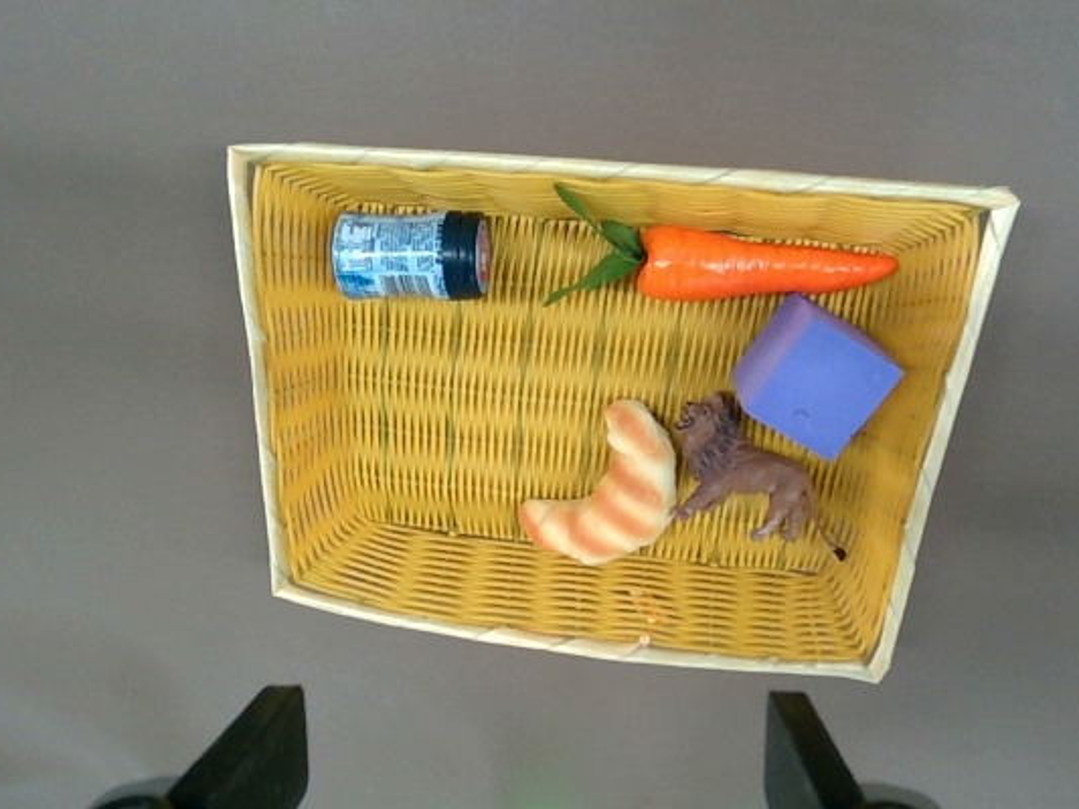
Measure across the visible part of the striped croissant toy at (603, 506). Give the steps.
Actual size ≈ 10.3 cm
Edge pixels: (562, 553), (667, 433)
Size in the image = √((667 − 562)² + (553 − 433)²) = 159 px
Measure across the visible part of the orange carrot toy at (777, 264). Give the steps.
Actual size ≈ 15.2 cm
Edge pixels: (615, 250), (889, 274)
Size in the image = √((889 − 615)² + (274 − 250)²) = 275 px
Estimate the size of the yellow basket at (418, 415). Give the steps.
Actual size ≈ 38.3 cm
Edge pixels: (255, 385), (948, 434)
Size in the image = √((948 − 255)² + (434 − 385)²) = 695 px
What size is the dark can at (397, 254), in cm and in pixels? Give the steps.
Actual size ≈ 8.3 cm
Edge pixels: (333, 254), (490, 254)
Size in the image = 490 − 333 = 157 px
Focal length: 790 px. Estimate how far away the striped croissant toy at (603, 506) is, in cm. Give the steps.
Depth = focal length × actual size / size in the image = 790 × 10.3 / 159 = 51.2 cm
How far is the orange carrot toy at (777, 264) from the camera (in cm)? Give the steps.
Depth = focal length × actual size / size in the image = 790 × 15.2 / 275 = 43.7 cm
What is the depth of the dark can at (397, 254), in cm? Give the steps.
Depth = focal length × actual size / size in the image = 790 × 8.3 / 157 = 41.8 cm
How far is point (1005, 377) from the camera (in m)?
0.46
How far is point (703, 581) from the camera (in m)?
0.52
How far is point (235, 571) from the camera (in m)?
0.57
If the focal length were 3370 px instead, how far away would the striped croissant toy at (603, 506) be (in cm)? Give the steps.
Depth = focal length × actual size / size in the image = 3370 × 10.3 / 159 = 218.3 cm
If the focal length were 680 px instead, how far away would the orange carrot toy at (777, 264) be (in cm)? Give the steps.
Depth = focal length × actual size / size in the image = 680 × 15.2 / 275 = 37.6 cm
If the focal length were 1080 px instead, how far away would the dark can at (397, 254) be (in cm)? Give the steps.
Depth = focal length × actual size / size in the image = 1080 × 8.3 / 157 = 57.1 cm
